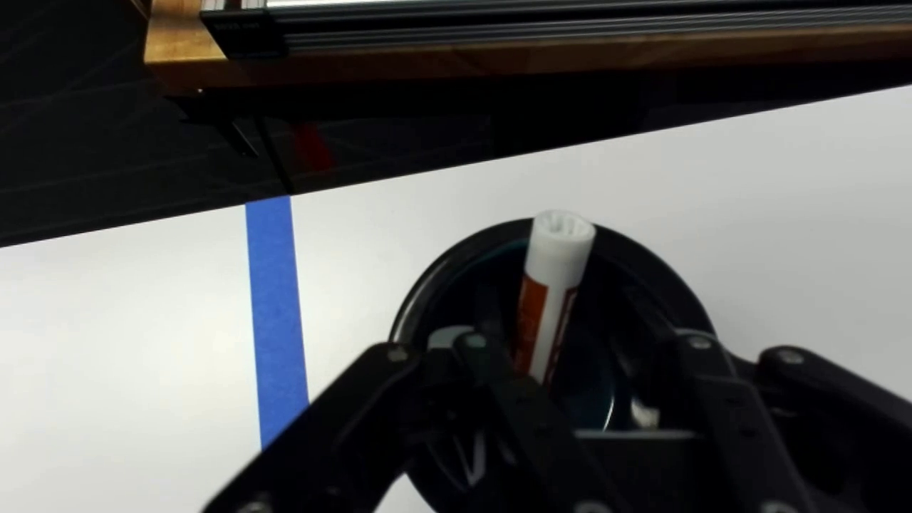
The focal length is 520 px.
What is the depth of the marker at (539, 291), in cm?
16.4
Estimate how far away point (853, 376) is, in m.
0.11
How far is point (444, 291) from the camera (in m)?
0.17
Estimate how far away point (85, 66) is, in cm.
121.0
